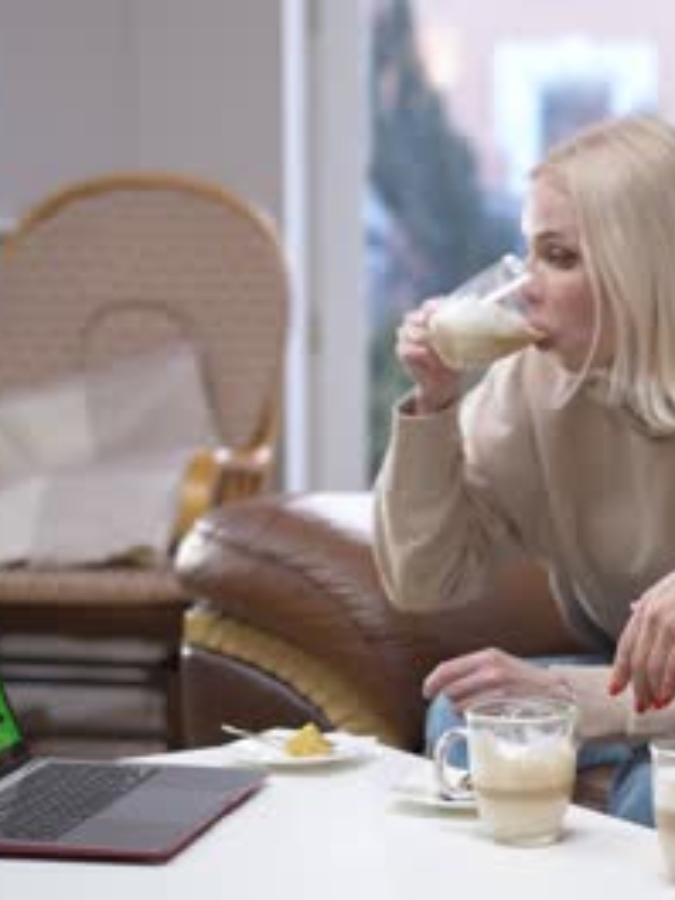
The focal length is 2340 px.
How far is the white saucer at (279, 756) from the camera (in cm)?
220.3
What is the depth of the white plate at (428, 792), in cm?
203.1
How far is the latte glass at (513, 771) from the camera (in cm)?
185.9
